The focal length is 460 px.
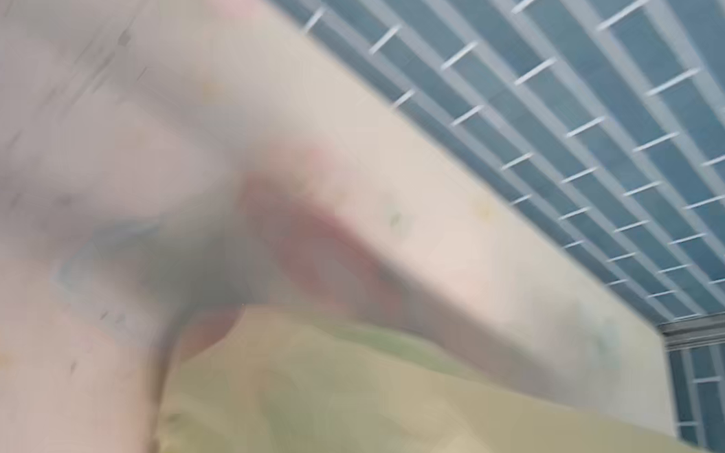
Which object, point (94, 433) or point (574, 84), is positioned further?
point (574, 84)

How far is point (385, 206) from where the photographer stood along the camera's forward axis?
0.45 m

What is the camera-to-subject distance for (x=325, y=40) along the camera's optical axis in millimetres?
481

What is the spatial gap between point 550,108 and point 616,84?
63mm

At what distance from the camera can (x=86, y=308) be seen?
254mm

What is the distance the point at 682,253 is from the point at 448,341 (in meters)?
0.47

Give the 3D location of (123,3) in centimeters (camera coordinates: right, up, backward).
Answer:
(-17.5, 15.0, -33.2)

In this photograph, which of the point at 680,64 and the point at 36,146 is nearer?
the point at 36,146

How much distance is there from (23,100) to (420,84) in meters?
0.37

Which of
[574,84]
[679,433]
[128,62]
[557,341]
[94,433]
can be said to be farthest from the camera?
[679,433]

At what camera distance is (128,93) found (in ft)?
1.02

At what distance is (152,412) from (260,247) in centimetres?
12.7

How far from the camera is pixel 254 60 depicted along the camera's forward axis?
397mm

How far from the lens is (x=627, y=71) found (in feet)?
1.53

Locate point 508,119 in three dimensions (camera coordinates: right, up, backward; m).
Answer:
(0.164, 0.111, -0.538)

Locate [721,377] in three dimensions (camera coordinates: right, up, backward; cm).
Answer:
(55.3, -22.0, -73.6)

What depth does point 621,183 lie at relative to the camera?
602mm

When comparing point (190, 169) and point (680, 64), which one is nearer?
point (190, 169)

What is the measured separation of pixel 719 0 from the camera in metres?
0.40

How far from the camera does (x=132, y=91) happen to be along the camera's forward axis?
0.32 metres

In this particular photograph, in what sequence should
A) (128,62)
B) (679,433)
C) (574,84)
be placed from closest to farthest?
(128,62), (574,84), (679,433)

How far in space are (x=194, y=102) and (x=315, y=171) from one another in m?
0.11

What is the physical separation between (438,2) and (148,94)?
26.8 centimetres
